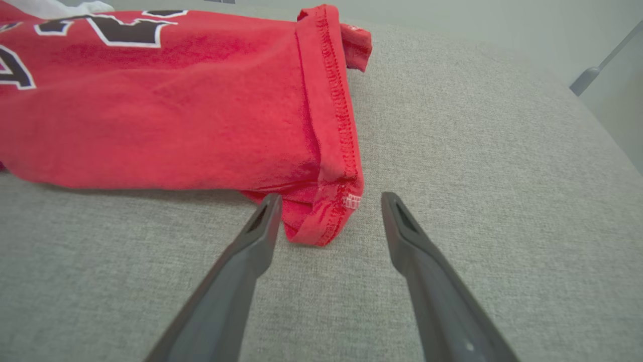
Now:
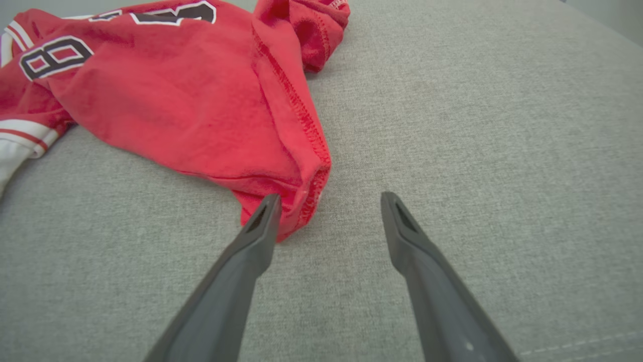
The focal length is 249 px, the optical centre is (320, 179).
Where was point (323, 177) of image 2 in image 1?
moved
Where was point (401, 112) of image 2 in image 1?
[384, 302]
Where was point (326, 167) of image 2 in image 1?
moved
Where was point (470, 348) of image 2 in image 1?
on the gripper
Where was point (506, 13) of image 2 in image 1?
[541, 143]
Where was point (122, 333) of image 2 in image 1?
out of view
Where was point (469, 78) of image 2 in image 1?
[482, 257]
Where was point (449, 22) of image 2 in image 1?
[475, 144]
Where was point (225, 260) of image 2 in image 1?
on the gripper
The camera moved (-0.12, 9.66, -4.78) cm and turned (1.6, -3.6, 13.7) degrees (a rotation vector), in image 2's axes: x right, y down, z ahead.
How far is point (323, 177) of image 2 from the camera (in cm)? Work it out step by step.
In image 1: it moved, so can't triangulate
Depth by eye ≈ 11.2 cm
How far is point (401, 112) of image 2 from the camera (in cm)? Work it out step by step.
In image 1: (384, 302)
Lens distortion: small
With the camera's turn undone = (384, 302) rotated by (-1.6, 3.6, -13.7) degrees = (431, 292)
Parallax in y = 292 - 112 = 180 px
Pixels from centre = 292 - 179 = 113 px
Depth = (focal length · move down - pixels from centre · move ahead) / parallax = (249 · 9.66 - 113 · (-4.78)) / 180 = (2405.34 - (-540.14)) / 180 = 2945.48 / 180 = 16.4 cm
